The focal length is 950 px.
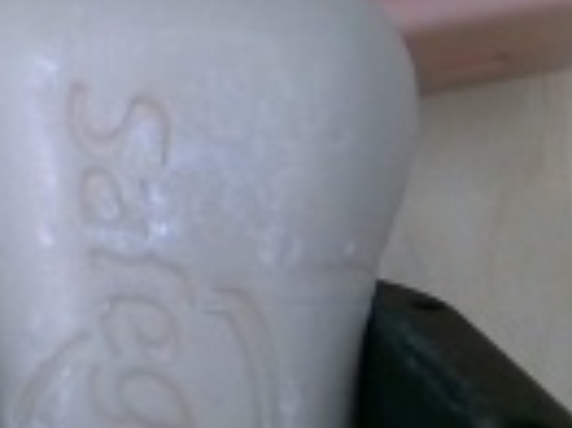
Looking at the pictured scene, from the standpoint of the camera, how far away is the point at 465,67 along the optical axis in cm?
17.8

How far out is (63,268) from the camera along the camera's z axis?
0.071 meters

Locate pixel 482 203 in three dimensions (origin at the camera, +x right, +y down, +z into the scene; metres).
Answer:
(0.034, -0.002, 0.189)

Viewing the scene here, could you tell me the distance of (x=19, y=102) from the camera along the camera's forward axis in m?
0.073

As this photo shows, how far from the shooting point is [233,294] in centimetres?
7.3

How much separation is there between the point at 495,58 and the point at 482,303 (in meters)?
0.043

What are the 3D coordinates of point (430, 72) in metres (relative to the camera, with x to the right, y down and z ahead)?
(0.023, -0.024, 0.176)

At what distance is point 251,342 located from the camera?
0.074 meters

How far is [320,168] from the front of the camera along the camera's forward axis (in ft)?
0.255

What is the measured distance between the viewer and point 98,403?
0.228 ft

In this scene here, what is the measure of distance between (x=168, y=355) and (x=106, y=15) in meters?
0.027

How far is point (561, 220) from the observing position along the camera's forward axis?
19.2 centimetres

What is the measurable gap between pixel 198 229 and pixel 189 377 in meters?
0.011

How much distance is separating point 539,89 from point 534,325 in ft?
0.146

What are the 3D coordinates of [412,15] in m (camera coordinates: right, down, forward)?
(0.018, -0.030, 0.155)

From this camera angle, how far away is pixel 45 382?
7.0 centimetres
